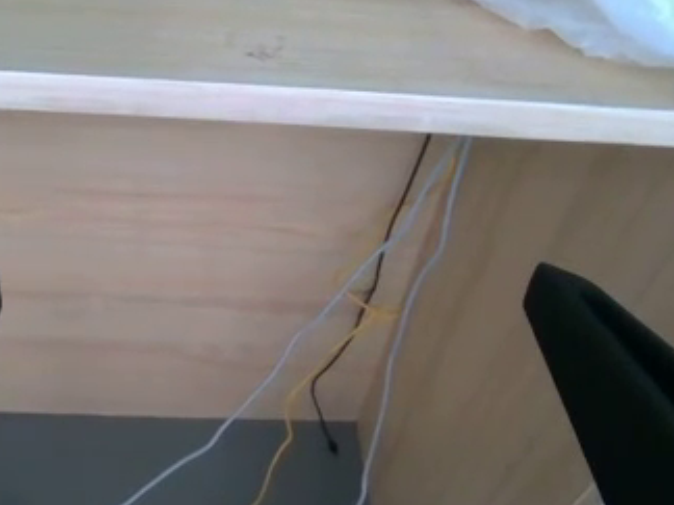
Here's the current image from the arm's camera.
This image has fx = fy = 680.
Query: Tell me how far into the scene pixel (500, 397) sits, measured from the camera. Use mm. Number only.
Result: 815
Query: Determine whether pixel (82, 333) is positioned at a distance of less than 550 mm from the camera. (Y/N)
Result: N
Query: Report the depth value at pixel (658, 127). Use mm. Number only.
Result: 364
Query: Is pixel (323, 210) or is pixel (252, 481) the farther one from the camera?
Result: pixel (252, 481)
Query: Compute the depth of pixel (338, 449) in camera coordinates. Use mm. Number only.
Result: 1297
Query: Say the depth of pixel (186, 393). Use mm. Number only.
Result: 1240
